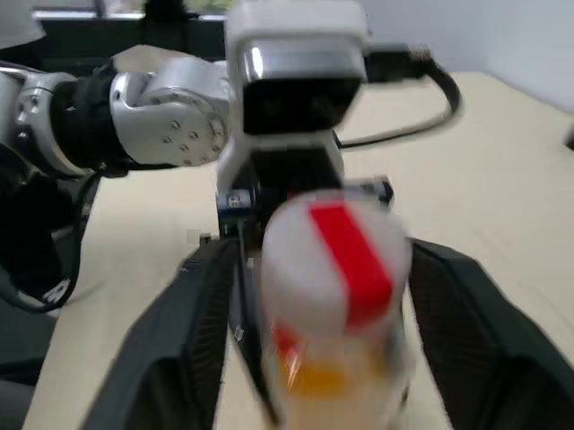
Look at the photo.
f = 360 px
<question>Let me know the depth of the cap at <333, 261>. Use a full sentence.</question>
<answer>Looking through the camera, the cap at <333, 261> is about 3.4 inches away.</answer>
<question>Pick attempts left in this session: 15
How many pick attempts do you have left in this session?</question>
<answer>I have 15 pick attempts left in this session.</answer>
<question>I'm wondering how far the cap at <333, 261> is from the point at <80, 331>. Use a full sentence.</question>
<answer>A straight line from the point at <80, 331> to the cap at <333, 261> would be 9.8 inches long.</answer>
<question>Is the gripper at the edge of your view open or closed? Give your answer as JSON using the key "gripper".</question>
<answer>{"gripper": "open"}</answer>
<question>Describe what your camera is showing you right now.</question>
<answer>A blurry bottle-like item with a white top crossed by a red stripe is close to the camera between dark gripper fingers, with a white and black robot arm and a pale tabletop behind it.</answer>
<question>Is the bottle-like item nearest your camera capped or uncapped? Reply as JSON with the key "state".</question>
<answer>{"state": "capped"}</answer>
